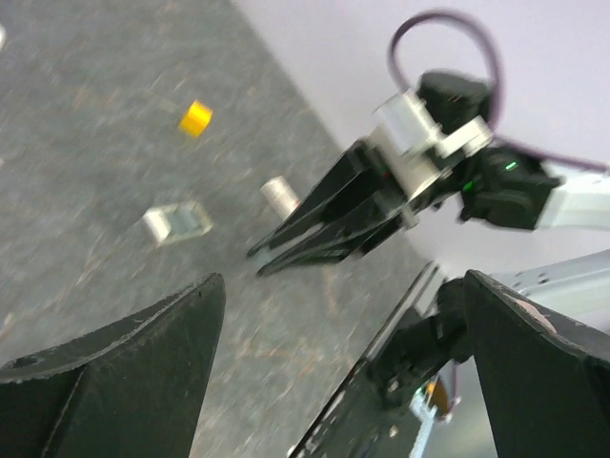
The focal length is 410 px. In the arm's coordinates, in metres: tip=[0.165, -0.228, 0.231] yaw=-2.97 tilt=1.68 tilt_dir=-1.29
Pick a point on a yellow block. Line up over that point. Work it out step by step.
Yellow block: at (196, 118)
Going straight down, the gripper lands at: (92, 456)
Offset right in the picture ≈ -0.049 m, after correcting for the viewing angle (in raw pixels, the point is right of the landing spot)
Offset up in the picture ≈ 0.358 m
Picture right, in the arm's axes = (cos(yaw), sin(yaw)) = (cos(-2.97), sin(-2.97)) = (-0.985, -0.171)
Picture up, in the arm's axes = (-sin(yaw), cos(yaw)) = (0.171, -0.985)
Move = offset right * picture right + offset up * picture up = -0.049 * (-0.985, -0.171) + 0.358 * (0.171, -0.985) = (0.109, -0.344) m
Goal = tip + move = (0.165, -0.228) + (0.109, -0.344) = (0.274, -0.572) m
Distance to move = sqrt(0.109^2 + (-0.344)^2) = 0.361 m
Lined up before the move (within 0.02 m)? 0.361 >= 0.02, so no
